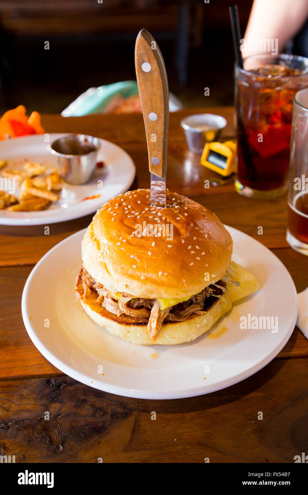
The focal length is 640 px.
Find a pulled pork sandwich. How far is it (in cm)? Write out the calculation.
Position in the image: (158, 269)
Edge pixels: (83, 254), (258, 288)
Size in pixels = √((258 − 83)² + (288 − 254)²) = 178 px
Real size ≈ 14.0 cm
Depth = focal length × real size ÷ size in pixels = 640 × 14.0 ÷ 178 = 50.3 cm
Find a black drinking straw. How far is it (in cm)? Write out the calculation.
Position in the image: (239, 109)
Edge pixels: (232, 5), (253, 180)
Size in pixels = √((253 − 232)² + (180 − 5)²) = 176 px
Real size ≈ 18.5 cm
Depth = focal length × real size ÷ size in pixels = 640 × 18.5 ÷ 176 = 67.3 cm
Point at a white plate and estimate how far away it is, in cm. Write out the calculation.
Position in the image: (170, 361)
Edge pixels: (25, 327), (292, 329)
Size in pixels = √((292 − 25)² + (329 − 327)²) = 267 px
Real size ≈ 20.7 cm
Depth = focal length × real size ÷ size in pixels = 640 × 20.7 ÷ 267 = 49.6 cm
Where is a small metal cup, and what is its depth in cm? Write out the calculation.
Position in the image: (76, 157)
Edge pixels: (74, 134), (78, 183)
Size in pixels = √((78 − 74)² + (183 − 134)²) = 49 px
Real size ≈ 5.6 cm
Depth = focal length × real size ÷ size in pixels = 640 × 5.6 ÷ 49 = 73.1 cm
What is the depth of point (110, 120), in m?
0.891
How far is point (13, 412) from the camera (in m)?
0.463
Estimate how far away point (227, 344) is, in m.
0.497
